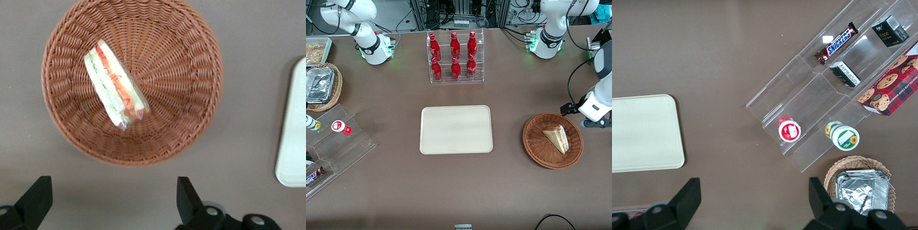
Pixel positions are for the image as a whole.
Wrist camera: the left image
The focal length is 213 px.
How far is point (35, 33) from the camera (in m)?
0.377
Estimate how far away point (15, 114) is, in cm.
41.4
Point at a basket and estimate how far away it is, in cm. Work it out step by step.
Pixel: (185, 43)
Edges: (41, 75), (222, 75)
Size in the image = 222 - 41 = 181 px
Actual size: about 28.9 cm
Depth = focal length * actual size / size in the image = 213 * 28.9 / 181 = 34.0 cm
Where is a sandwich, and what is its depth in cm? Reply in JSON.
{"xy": [115, 91], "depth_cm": 30.4}
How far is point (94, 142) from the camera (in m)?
0.388
